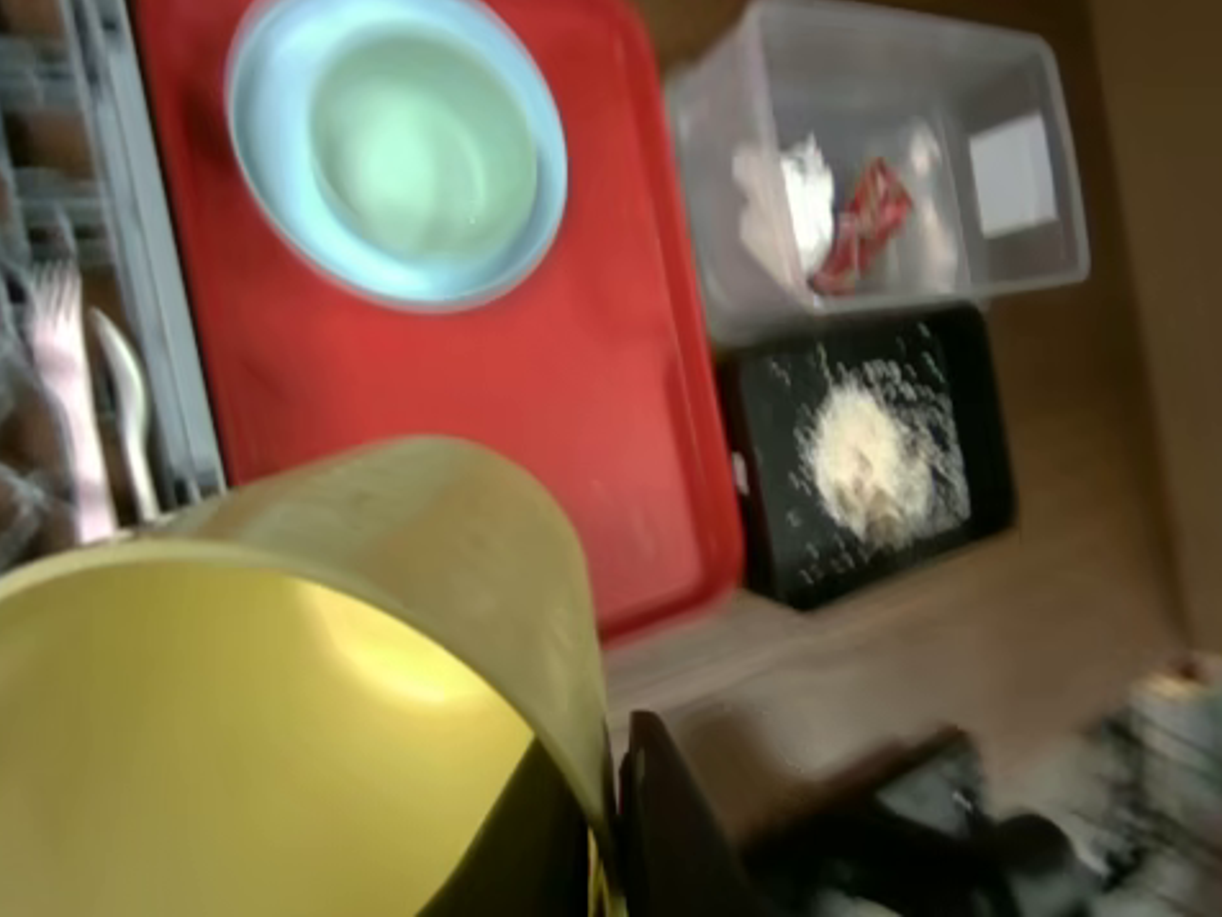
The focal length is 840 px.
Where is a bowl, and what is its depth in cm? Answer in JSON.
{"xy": [394, 122], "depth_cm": 45.6}
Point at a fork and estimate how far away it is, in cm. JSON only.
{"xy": [57, 286], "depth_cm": 36.7}
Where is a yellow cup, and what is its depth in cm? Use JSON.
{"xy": [252, 715], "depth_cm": 13.9}
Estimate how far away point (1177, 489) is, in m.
0.838
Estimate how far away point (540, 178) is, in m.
0.481
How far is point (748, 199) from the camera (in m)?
0.492
